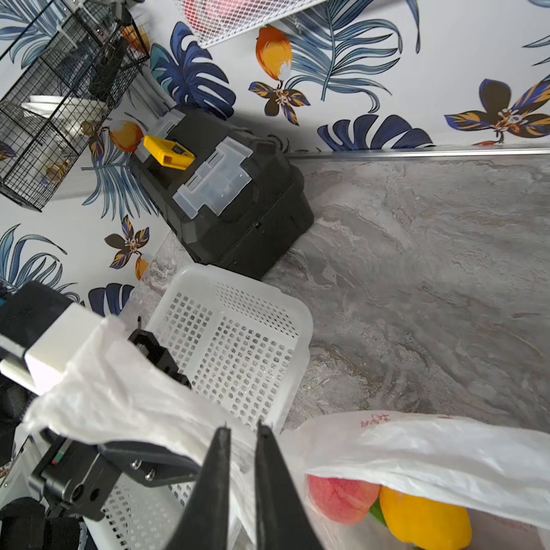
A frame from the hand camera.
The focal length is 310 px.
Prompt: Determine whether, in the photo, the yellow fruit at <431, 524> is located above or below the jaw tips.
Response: below

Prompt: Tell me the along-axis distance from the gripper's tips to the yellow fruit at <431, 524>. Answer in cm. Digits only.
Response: 8

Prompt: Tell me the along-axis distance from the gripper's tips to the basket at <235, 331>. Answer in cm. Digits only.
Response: 37

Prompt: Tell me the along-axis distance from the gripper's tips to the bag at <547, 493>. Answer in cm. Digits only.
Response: 3

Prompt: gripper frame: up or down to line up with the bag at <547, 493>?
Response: down

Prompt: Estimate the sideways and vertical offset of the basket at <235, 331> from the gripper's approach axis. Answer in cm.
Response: left 2 and down 24

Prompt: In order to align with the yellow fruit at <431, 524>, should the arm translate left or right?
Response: right

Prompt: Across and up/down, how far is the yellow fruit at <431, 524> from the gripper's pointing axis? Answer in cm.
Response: right 16 and down 21

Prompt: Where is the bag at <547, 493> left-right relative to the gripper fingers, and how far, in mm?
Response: right 159

